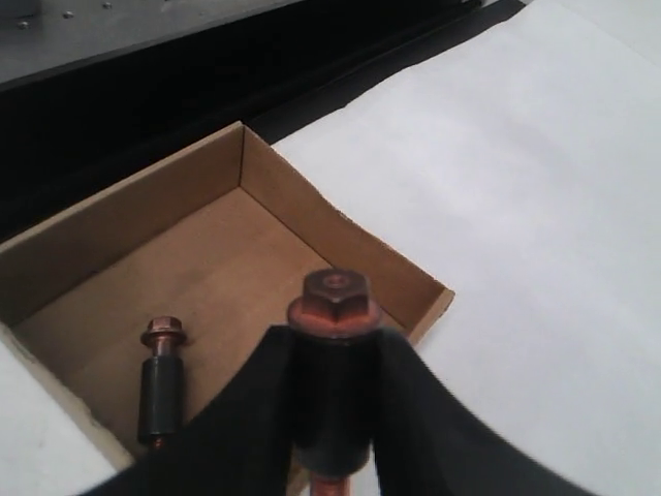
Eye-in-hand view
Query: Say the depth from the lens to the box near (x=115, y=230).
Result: approximately 251 millimeters
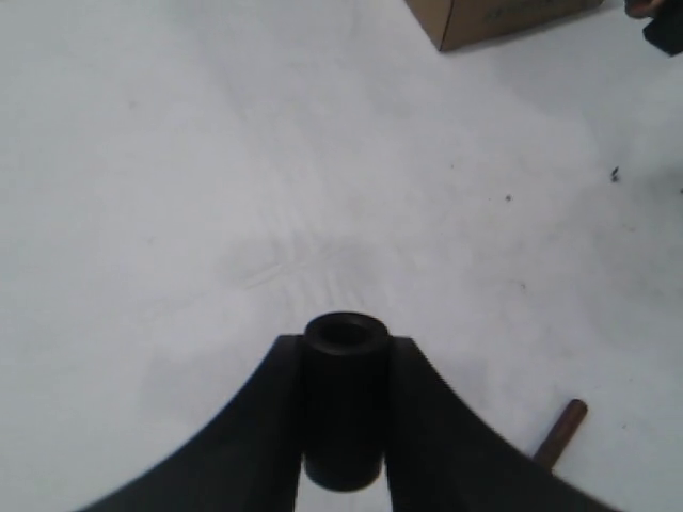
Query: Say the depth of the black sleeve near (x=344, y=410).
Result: approximately 105 millimeters
